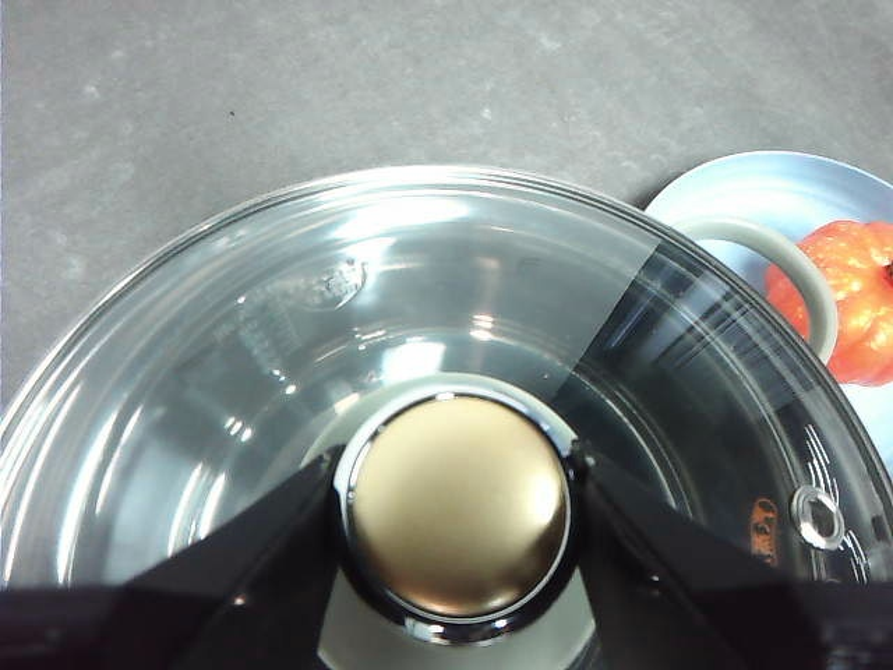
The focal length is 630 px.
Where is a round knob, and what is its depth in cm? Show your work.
Pixel: (461, 515)
Edge pixels: (459, 397), (459, 617)
Apparent span = 617 - 397 = 220 px
True span ≈ 3.5 cm
Distance = focal length × true span / apparent span = 630 × 3.5 / 220 = 10.0 cm
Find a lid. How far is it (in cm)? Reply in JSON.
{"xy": [327, 293], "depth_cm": 20.7}
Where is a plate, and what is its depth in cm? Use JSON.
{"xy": [791, 191], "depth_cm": 37.3}
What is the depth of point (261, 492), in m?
0.21
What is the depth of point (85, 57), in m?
0.40
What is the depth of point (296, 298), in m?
0.20
